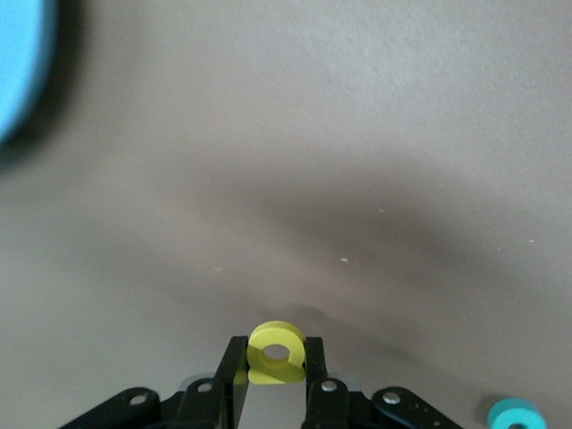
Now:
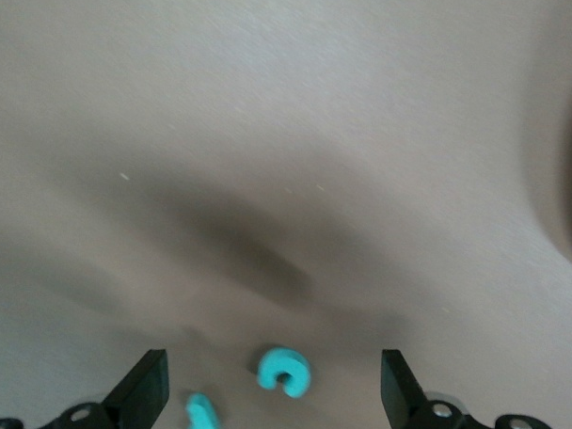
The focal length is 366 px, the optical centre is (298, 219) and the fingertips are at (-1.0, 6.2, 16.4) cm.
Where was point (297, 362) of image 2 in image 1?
[531, 413]
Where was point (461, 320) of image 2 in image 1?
out of view
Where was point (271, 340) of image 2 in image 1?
[497, 390]
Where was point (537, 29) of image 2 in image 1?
out of view
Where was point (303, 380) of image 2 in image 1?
out of view
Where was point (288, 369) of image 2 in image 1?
[522, 419]
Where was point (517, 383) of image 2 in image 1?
out of view
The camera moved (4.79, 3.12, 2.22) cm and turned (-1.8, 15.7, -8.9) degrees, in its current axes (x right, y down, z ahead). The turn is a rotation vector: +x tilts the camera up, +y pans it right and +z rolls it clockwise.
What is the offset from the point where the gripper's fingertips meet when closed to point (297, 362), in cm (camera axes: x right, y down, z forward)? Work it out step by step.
In image 1: (531, 413)
Lens distortion: small
Without the rotation = (531, 413) rotated by (1.8, -15.7, 8.9) degrees = (380, 401)
Shift in x = 380 - 297 = 83 px
Pixels from centre = 380 - 298 = 82 px
Depth = (focal length * move right - pixels from centre * move ahead) / shift = (366 * 4.79 - 82 * 2.22) / 83 = (1753.14 - 182.04) / 83 = 1571.1 / 83 = 18.9 cm
Right of the camera = (x - centre x) * depth / focal length = (297 - 298) * 18.9 / 366 = -0.1 cm
Down from the camera = (y - centre y) * depth / focal length = (362 - 219) * 18.9 / 366 = 7.4 cm
Offset = (right, down, depth) - fingertips = (-0.1, 7.4, 18.9) - (-1.0, 6.2, 16.4) = (0.9, 1.2, 2.5) cm
If I closed now, would that point be between the fingertips? no
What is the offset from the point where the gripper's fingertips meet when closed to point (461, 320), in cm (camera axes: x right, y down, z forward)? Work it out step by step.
In image 1: out of view, so can't triangulate
Estimated depth: about 18.8 cm
Right of the camera = (x - centre x) * depth / focal length = (461 - 298) * 18.8 / 366 = 8.4 cm
Down from the camera = (y - centre y) * depth / focal length = (320 - 219) * 18.8 / 366 = 5.2 cm
Offset = (right, down, depth) - fingertips = (8.4, 5.2, 18.8) - (-1.0, 6.2, 16.4) = (9.4, -1.0, 2.4) cm
If I closed now, would that point be between the fingertips? no
